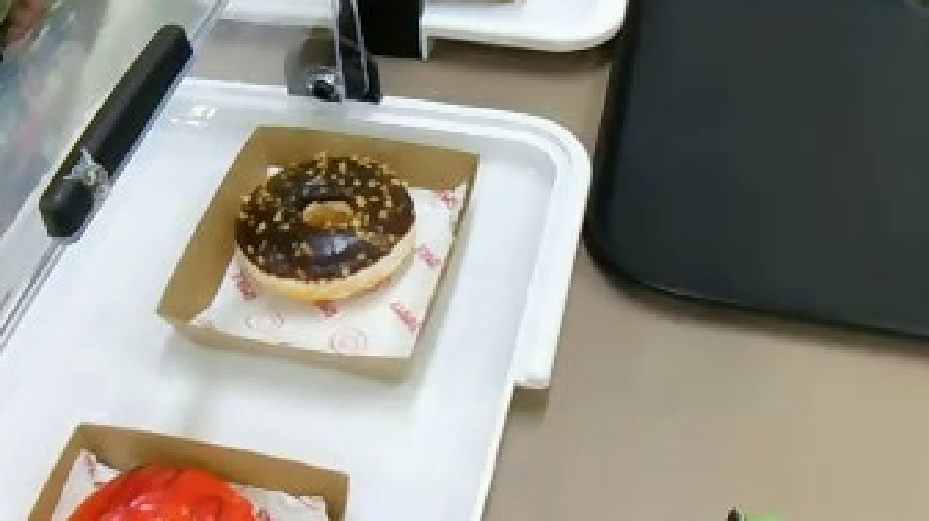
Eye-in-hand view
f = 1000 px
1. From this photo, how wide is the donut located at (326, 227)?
9.0 cm.
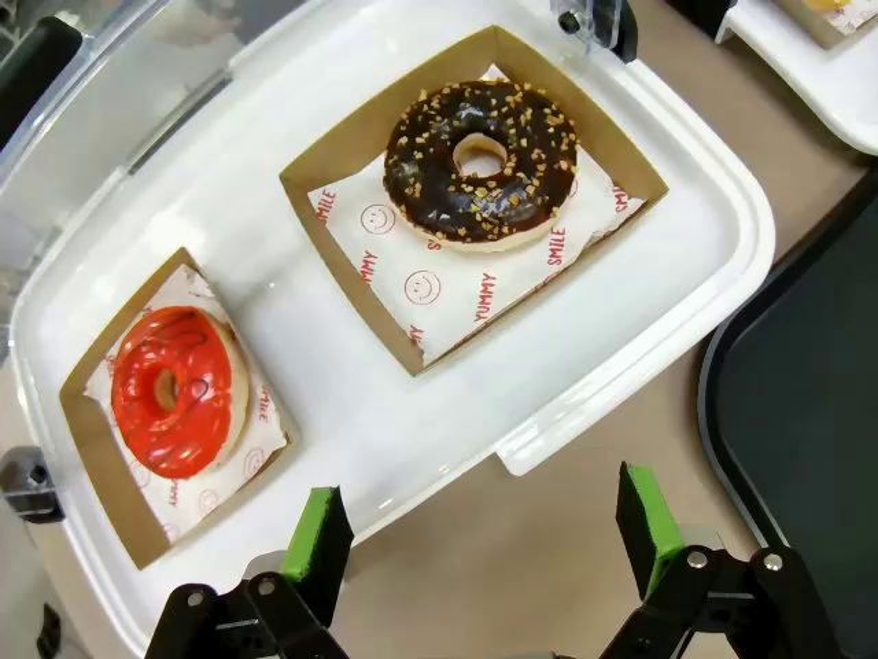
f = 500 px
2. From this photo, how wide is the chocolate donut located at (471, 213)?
8.8 cm.
